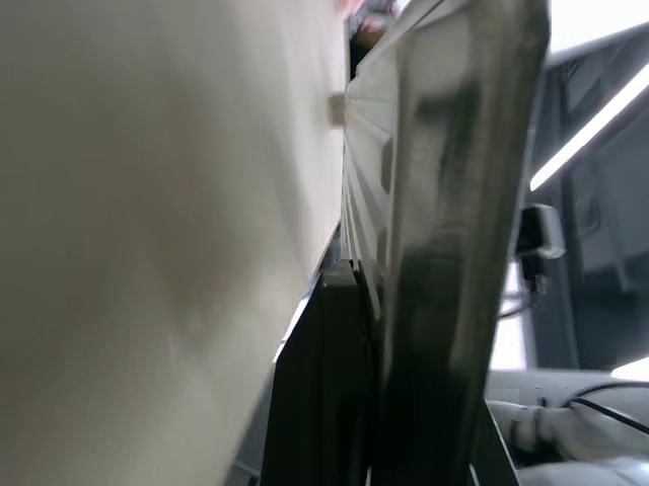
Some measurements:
**Question:** Using depth, how far is point column 351, row 295 from point column 313, row 299?
**Answer:** 7 mm

**Question:** Depth reading at point column 297, row 343?
A: 120 mm B: 64 mm C: 223 mm D: 34 mm
**Answer:** B

**Question:** Find the real distance, not the image one, between point column 281, row 374 and point column 431, row 47.
A: 25 mm B: 53 mm C: 11 mm D: 113 mm
**Answer:** B

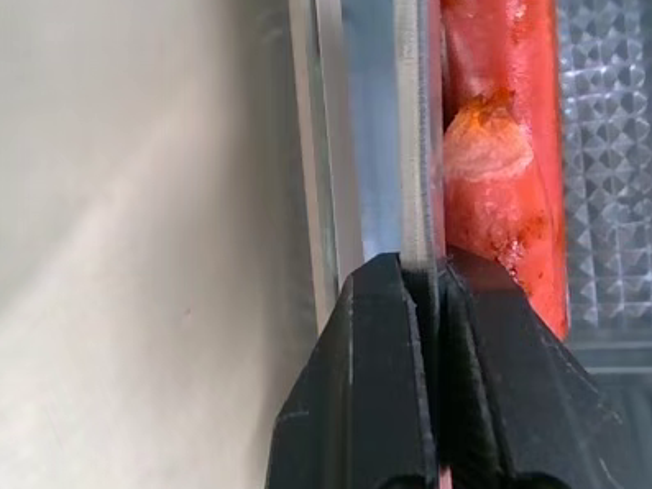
**Question:** Using depth, how far is point column 549, row 109 from point column 638, row 81?
A: 568 mm B: 2624 mm C: 264 mm D: 1221 mm
**Answer:** C

**Question:** Depth reading at point column 416, row 77?
A: 91 mm B: 171 mm
**Answer:** A

**Question:** Find the real distance, not the image one, between point column 416, row 77 and point column 631, row 25.
A: 586 mm B: 144 mm C: 291 mm
**Answer:** C

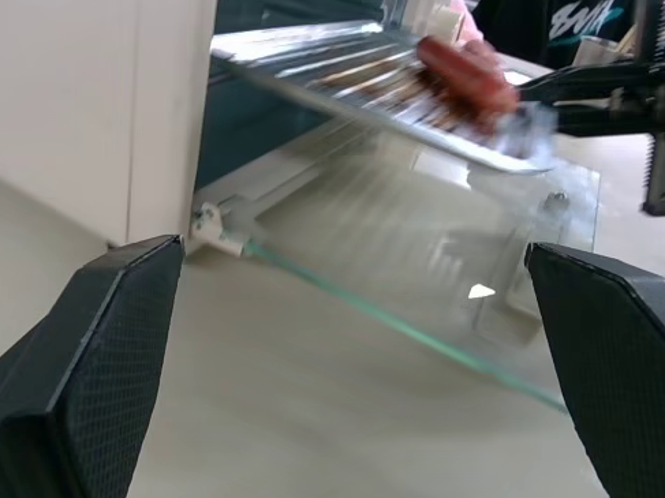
**Question:** Using depth, how far is point column 167, row 304 from point column 563, row 340?
A: 124 mm B: 67 mm C: 230 mm D: 36 mm
**Answer:** B

**Question:** Depth reading at point column 154, row 133?
A: 118 mm B: 73 mm C: 190 mm D: 45 mm
**Answer:** C

**Question:** Find the real distance, not the image one, between point column 176, row 107 and point column 351, row 103.
A: 97 mm B: 61 mm
**Answer:** B

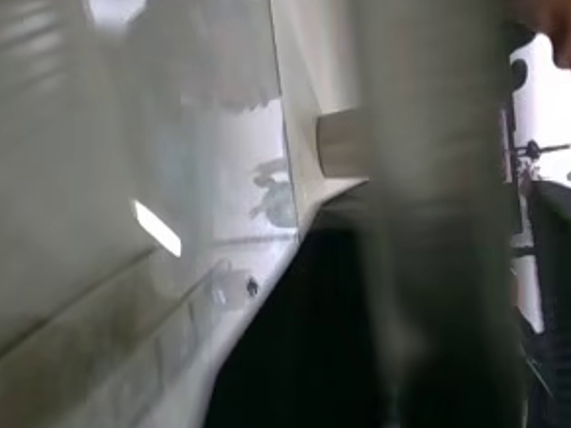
**Question:** Using depth, how far is point column 436, row 110 from point column 454, row 340?
**Answer:** 20 mm

**Question:** Depth reading at point column 440, row 61?
A: 64 mm B: 45 mm
**Answer:** A

**Question:** Find the real distance, not the image one, between point column 450, row 230 and point column 438, row 299.
**Answer:** 6 mm

